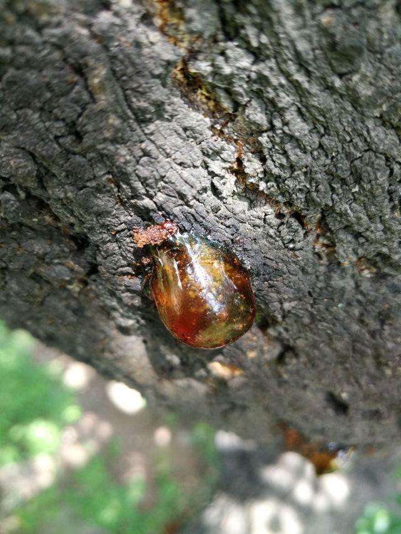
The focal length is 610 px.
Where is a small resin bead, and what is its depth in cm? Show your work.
Location: (201, 290)
Edge pixels: (165, 239), (235, 339)
Apparent size = sqrt((235 - 165)^2 + (339 - 239)^2) = 122 px
Real size ≈ 2.5 cm
Depth = focal length * real size / apparent size = 610 * 2.5 / 122 = 12.5 cm
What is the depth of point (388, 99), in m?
0.109
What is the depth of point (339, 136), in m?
0.113
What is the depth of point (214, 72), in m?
0.109
